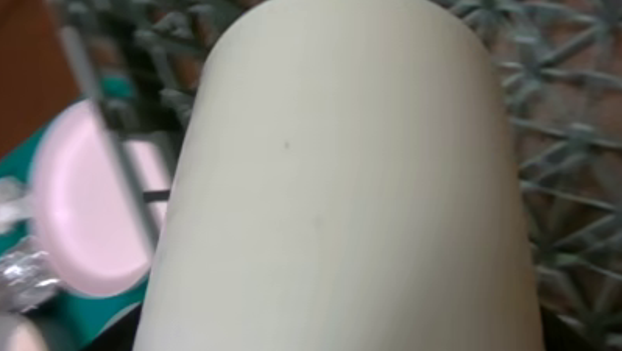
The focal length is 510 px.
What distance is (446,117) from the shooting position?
80 millimetres

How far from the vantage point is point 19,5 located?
22.84 inches

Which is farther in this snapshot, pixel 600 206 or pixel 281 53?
pixel 600 206

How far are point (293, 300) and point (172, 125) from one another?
38.1cm

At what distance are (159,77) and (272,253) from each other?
1.355 feet

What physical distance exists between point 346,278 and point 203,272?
0.068ft

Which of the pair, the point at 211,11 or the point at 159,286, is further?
the point at 211,11

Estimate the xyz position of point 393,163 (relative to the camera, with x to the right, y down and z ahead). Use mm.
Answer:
(12, -2, 73)

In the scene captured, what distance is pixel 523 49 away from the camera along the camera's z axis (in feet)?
1.052

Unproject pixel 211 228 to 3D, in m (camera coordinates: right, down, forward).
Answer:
(-0.014, 0.008, 0.075)

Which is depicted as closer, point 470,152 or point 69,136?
point 470,152

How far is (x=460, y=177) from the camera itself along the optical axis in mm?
76

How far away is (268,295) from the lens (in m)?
0.066

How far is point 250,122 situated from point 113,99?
0.338 meters

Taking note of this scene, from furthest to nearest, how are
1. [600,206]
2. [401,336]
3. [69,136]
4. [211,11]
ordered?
[69,136] > [211,11] > [600,206] > [401,336]

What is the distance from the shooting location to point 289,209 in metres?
0.071

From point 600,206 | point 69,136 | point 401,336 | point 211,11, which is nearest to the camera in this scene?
point 401,336

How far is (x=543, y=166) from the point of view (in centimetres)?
31.6

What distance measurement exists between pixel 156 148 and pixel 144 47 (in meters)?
0.114

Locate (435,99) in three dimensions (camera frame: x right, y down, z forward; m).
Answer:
(0.020, -0.012, 0.081)

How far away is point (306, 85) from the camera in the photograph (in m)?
0.080

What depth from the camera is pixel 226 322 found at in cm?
6.6
